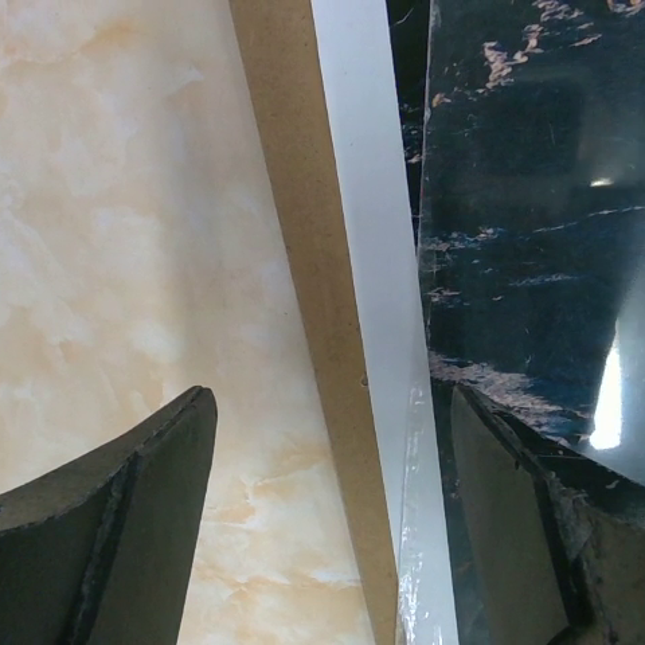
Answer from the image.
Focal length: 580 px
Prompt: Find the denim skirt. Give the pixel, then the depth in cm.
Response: I can't tell, because I don't see any denim skirt.

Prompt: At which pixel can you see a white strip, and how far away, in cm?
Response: (364,200), 14 cm

